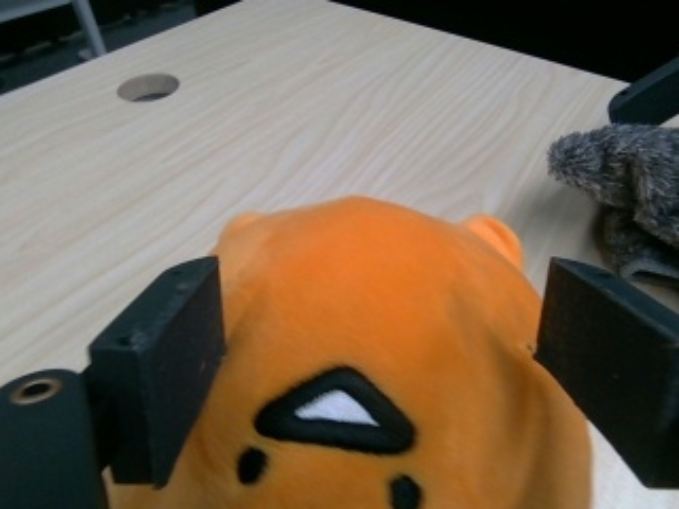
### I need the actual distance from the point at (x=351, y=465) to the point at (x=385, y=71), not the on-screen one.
36.4cm

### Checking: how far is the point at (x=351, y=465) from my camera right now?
9.6cm

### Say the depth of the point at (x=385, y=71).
39.6cm

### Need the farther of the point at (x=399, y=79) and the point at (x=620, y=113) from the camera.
the point at (x=399, y=79)

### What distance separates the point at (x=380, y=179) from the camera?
29.4cm

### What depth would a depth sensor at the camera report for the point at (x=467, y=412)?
10.4cm

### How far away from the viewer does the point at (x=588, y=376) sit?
8.6cm

